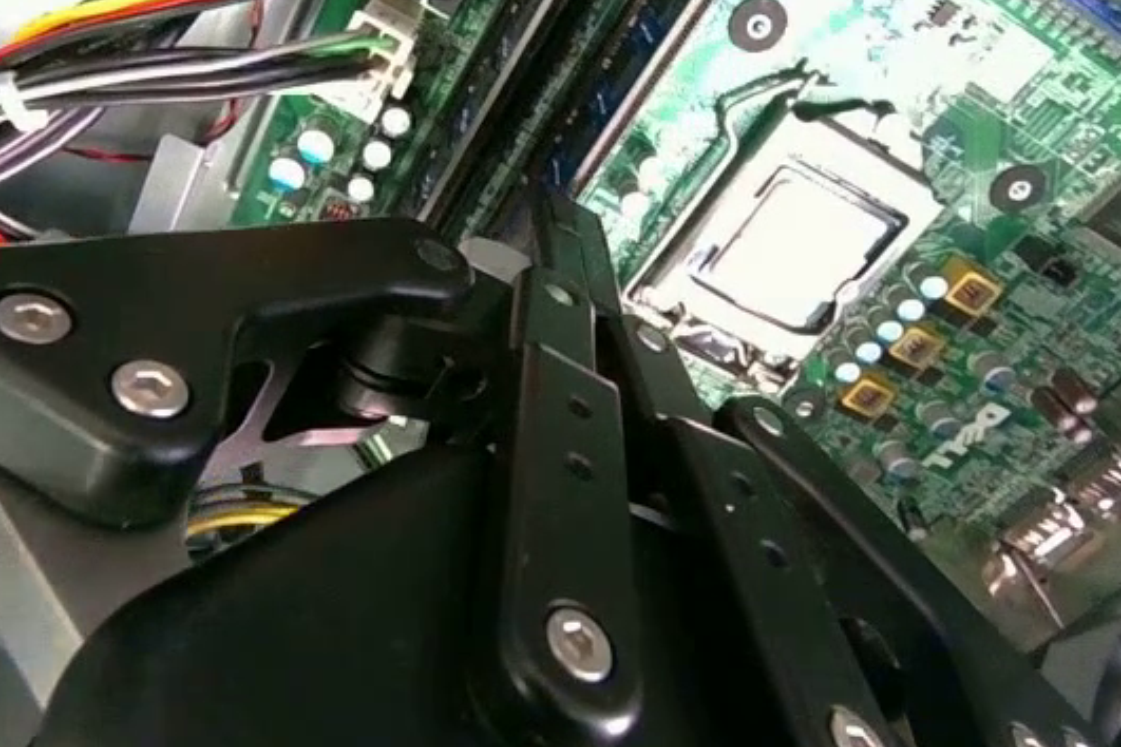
The real width of the processor socket is roughly 65 millimeters.
